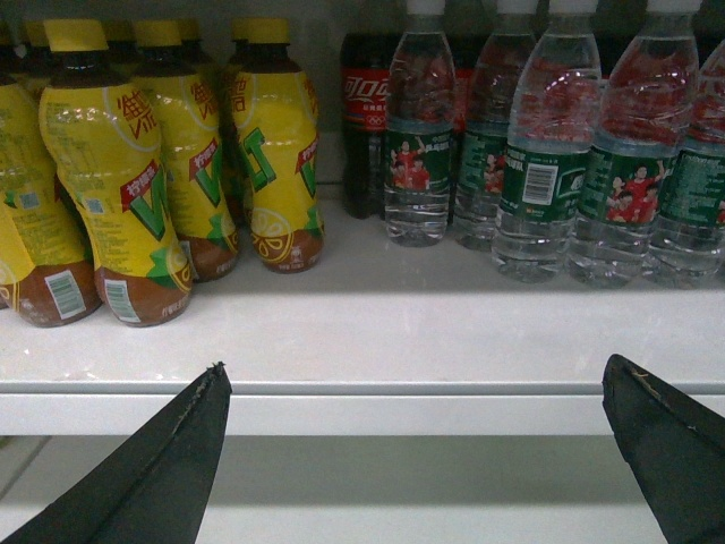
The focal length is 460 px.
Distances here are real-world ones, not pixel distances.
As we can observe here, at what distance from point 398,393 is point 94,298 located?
0.812ft

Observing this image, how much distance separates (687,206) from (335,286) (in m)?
0.292

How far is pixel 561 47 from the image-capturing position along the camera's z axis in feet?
1.052

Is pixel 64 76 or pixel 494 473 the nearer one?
pixel 64 76

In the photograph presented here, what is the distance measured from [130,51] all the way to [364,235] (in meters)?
0.259

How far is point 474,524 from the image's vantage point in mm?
466

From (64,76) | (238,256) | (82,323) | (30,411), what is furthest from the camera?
(238,256)

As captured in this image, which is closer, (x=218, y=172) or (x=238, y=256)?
(x=218, y=172)

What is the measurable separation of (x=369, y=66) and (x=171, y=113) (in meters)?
0.193

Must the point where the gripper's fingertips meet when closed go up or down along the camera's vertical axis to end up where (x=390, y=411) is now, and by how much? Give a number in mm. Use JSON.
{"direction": "down", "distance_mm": 59}

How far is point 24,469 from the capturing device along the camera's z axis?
473 millimetres

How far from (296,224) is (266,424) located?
170 millimetres

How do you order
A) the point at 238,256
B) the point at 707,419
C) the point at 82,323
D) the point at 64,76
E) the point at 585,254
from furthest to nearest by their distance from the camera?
the point at 238,256 → the point at 585,254 → the point at 82,323 → the point at 64,76 → the point at 707,419

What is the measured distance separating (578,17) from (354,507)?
484 millimetres

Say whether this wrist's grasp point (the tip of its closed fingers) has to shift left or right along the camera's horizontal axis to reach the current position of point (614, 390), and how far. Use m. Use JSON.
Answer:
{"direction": "right", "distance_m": 0.043}

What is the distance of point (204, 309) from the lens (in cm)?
36.4

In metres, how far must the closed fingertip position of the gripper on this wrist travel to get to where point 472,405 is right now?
0.205

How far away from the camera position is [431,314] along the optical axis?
364 mm

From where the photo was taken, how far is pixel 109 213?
0.958ft

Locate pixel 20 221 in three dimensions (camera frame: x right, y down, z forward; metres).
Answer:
(-0.235, -0.042, 0.299)

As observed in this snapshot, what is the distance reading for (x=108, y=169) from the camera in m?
0.276

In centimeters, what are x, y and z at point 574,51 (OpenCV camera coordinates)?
(14.3, -16.6, 32.0)

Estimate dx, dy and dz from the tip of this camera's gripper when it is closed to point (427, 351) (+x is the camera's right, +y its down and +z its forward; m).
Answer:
(0.030, 0.026, 0.222)

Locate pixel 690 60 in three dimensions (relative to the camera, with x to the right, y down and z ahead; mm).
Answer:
(218, -154, 309)

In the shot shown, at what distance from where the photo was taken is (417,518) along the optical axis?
18.42 inches

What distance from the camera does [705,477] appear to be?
7.5cm

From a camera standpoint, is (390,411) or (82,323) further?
(82,323)
